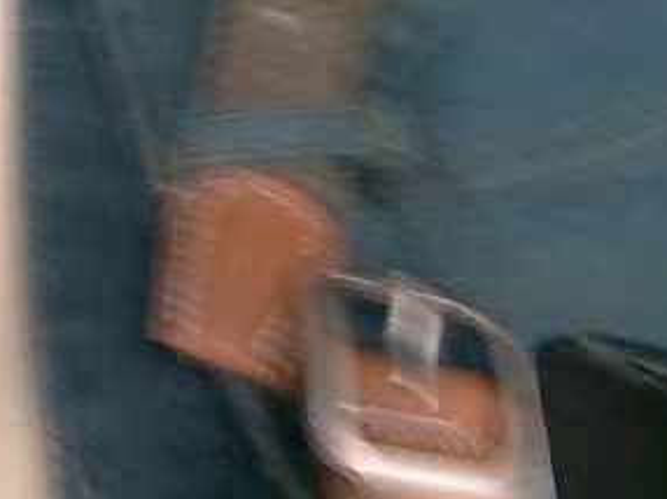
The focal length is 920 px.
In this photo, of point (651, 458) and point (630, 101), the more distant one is point (630, 101).
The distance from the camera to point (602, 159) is 20 centimeters.
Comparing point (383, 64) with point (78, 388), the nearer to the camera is point (78, 388).
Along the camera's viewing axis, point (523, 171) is 19 centimeters out.
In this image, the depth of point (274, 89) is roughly 18 centimeters.
